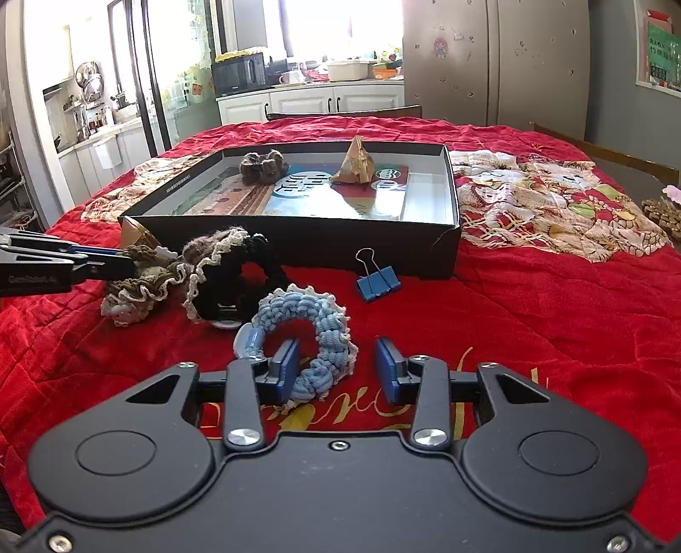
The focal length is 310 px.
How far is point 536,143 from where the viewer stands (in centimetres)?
50.1

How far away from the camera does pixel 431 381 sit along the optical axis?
79 mm

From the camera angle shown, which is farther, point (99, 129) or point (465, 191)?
point (99, 129)

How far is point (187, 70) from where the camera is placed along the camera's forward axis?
1.815m

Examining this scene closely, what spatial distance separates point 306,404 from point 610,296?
0.233m

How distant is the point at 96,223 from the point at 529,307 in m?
0.540

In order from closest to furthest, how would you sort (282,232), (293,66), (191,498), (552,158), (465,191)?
(191,498) → (282,232) → (465,191) → (552,158) → (293,66)

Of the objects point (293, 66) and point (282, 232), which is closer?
point (282, 232)

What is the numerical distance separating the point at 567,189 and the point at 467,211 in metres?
0.182

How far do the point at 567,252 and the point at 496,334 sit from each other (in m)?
0.136

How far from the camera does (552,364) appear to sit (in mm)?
144

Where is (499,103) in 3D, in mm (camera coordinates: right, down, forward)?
(738, -757, 1179)

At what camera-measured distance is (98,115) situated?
2.678 meters

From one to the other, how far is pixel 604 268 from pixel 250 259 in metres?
0.287

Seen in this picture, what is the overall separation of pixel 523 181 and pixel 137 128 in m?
2.804

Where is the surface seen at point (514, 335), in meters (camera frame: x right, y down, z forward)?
(0.106, 0.041, 0.167)

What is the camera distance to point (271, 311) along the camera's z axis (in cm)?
15.3

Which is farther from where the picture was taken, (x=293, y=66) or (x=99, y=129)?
(x=99, y=129)

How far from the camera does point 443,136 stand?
531mm

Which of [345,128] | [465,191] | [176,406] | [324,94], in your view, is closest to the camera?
[176,406]

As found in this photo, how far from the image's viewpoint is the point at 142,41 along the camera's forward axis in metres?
1.293

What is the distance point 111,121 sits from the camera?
2.685 metres

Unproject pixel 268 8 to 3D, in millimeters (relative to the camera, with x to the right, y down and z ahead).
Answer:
(-537, -2009, 1796)
